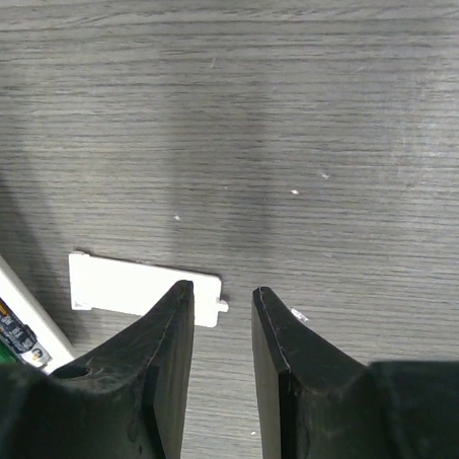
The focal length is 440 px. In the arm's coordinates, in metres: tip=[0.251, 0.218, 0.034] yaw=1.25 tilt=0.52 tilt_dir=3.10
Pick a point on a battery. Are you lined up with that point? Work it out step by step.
Battery: pixel (11, 329)
Spot straight below the gripper: (232, 264)
Error right in the image ≈ -0.093 m
Error up in the image ≈ -0.031 m
Image right, in the arm's axes = (cos(yaw), sin(yaw)) = (cos(1.25), sin(1.25)) = (0.315, 0.949)
Image up, in the arm's axes = (-sin(yaw), cos(yaw)) = (-0.949, 0.315)
Move = error right * image right + error up * image up = -0.093 * (0.315, 0.949) + (-0.031) * (-0.949, 0.315) = (0.000, -0.098) m
New position = tip + move = (0.251, 0.218) + (0.000, -0.098) = (0.251, 0.120) m
Length of the move = sqrt(0.000^2 + (-0.098)^2) = 0.098 m
Lined up (within 0.02 m)? 0.098 >= 0.02, so no
